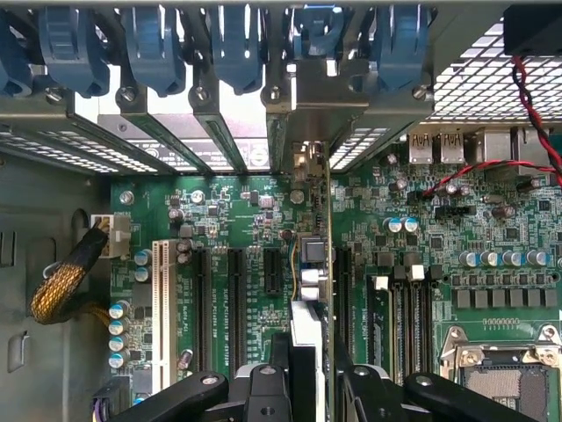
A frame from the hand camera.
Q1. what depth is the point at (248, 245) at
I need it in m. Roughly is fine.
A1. It's roughly 0.20 m from the lens.

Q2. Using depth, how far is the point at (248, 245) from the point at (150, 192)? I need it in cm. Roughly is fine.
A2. They're about 7 cm apart.

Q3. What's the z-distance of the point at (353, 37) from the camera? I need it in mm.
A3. The depth is 92 mm.

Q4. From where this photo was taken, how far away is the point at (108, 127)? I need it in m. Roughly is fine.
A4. Maybe 0.11 m.

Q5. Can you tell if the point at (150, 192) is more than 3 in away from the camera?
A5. Yes

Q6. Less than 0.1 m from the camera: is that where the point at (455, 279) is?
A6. No

